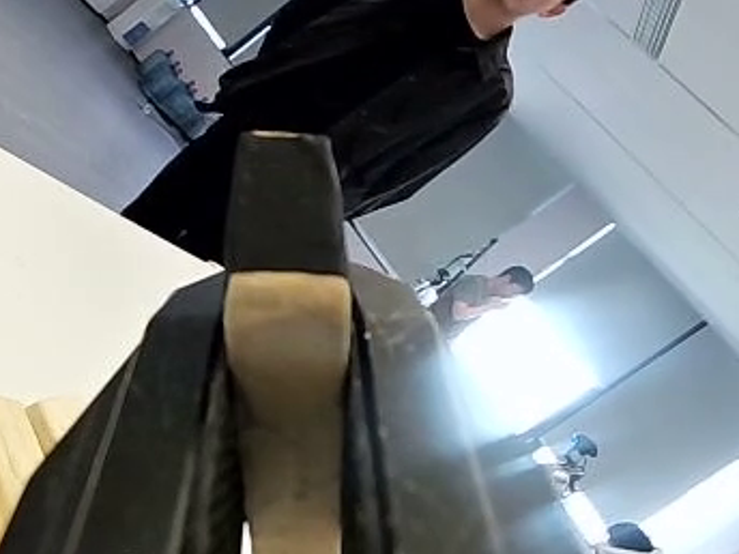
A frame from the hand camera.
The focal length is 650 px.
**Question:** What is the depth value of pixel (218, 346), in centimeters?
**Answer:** 7.0 cm

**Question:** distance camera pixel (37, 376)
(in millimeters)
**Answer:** 374 mm

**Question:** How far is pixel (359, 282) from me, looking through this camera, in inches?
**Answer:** 3.2 in

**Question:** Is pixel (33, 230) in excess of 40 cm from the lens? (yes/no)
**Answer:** yes

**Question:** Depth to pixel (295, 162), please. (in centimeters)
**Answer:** 8.8 cm

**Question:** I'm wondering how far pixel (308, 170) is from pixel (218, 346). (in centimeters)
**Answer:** 2.8 cm

